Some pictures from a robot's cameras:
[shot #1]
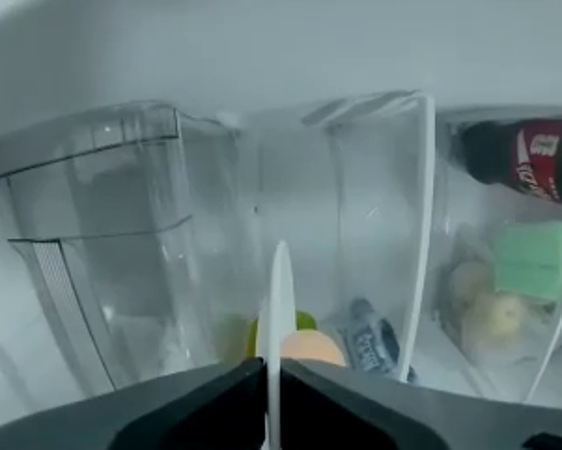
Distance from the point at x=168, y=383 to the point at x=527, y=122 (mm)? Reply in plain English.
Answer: Roughly 418 mm.
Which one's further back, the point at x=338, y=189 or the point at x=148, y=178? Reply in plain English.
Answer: The point at x=338, y=189, it's more distant.
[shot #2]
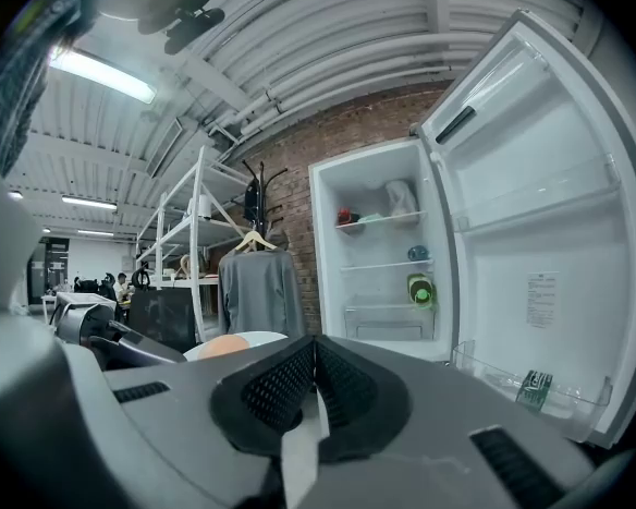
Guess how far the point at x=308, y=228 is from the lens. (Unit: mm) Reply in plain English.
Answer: About 1298 mm.
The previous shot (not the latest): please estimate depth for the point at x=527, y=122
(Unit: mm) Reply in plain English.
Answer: Maybe 266 mm.
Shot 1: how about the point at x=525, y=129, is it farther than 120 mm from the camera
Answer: yes
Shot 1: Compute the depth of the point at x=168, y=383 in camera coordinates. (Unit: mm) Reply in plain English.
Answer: Looks like 81 mm.
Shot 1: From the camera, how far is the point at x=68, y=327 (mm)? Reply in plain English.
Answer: Maybe 180 mm.
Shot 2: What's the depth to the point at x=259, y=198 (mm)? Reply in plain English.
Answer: About 939 mm from the camera.
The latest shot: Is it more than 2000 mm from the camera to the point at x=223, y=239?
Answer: no
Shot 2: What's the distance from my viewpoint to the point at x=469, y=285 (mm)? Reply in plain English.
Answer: The point at x=469, y=285 sits about 314 mm away.
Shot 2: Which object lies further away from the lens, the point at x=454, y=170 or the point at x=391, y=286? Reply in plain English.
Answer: The point at x=391, y=286 is the more distant one.
